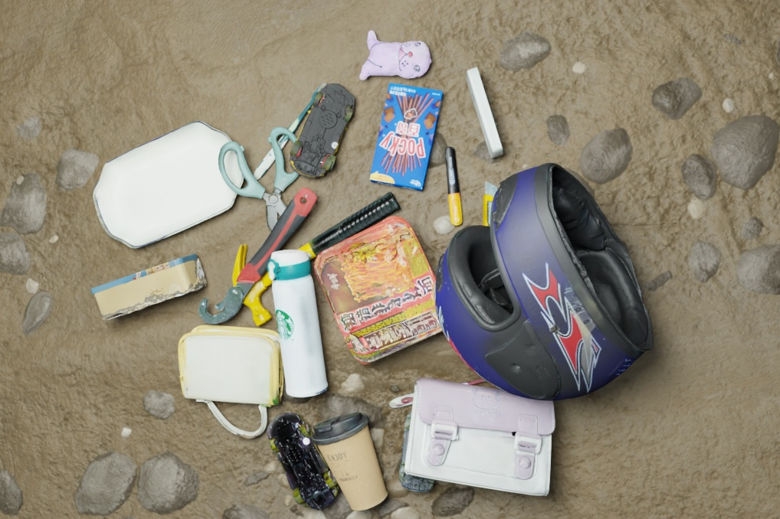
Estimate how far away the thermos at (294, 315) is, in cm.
108.1
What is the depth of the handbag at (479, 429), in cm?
101.5
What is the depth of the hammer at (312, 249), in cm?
112.1
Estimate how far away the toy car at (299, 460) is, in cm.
110.9
